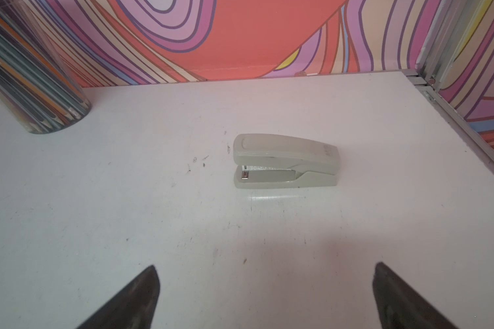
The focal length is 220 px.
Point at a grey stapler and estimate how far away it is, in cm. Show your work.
Position in the image: (285, 162)
Opposite edges: (234, 161), (340, 161)
Size in the image = 340 - 234 = 106 px
Real size ≈ 10.8 cm
Depth = focal length × real size / size in the image = 220 × 10.8 / 106 = 22.4 cm
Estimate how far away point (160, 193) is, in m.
0.229
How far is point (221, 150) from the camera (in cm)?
27.2
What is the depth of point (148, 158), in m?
0.266
